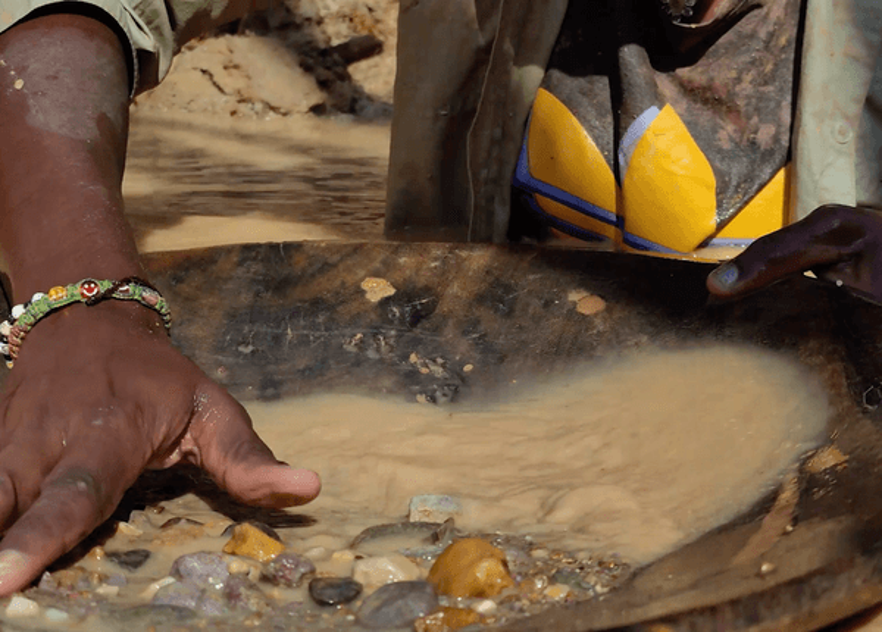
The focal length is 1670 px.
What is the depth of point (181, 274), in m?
1.130
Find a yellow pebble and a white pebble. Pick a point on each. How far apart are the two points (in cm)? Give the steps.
Yellow pebble: pixel (471, 569), depth ≈ 76.1 cm
White pebble: pixel (385, 571), depth ≈ 78.1 cm
Gap across the image ≈ 4.0 cm
Depth gap = 78.1 − 76.1 = 2.0 cm
Distance = √(gap across the image² + depth gap²) = √(4.0² + 2.0²) = 4.5 cm
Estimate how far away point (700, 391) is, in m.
0.995
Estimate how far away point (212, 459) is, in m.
0.869
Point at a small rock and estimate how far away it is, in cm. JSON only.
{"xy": [409, 537], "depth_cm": 84.2}
